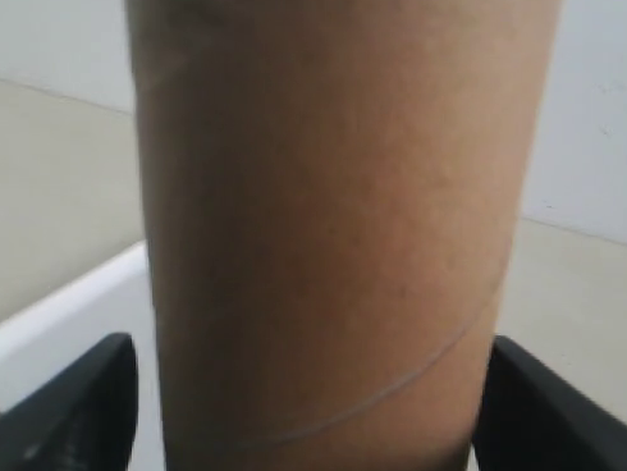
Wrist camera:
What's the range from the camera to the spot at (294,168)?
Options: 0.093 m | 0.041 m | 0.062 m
0.062 m

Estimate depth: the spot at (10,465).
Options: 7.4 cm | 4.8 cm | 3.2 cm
7.4 cm

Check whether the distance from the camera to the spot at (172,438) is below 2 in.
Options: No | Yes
No

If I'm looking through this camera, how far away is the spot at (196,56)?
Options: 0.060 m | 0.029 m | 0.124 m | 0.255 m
0.060 m

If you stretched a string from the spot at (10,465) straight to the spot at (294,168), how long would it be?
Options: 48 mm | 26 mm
48 mm

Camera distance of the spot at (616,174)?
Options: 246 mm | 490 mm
490 mm

